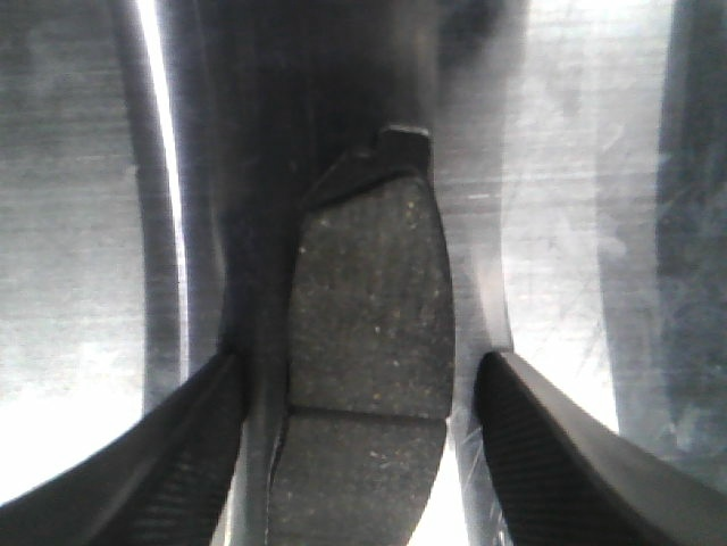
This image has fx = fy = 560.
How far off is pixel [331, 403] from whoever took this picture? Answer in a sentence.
Seen from the camera, pixel [331, 403] lies at a depth of 11.6 cm.

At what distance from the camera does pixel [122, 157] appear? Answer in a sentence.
Seen from the camera, pixel [122, 157] lies at a depth of 11.5 cm.

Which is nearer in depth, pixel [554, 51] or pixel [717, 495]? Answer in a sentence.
In the depth comparison of pixel [554, 51] and pixel [717, 495], the closer one is pixel [717, 495].

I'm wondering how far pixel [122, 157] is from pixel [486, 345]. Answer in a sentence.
As the crow flies, pixel [486, 345] to pixel [122, 157] is 8.7 cm.

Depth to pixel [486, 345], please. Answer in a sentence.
The range from the camera to pixel [486, 345] is 12.6 cm.

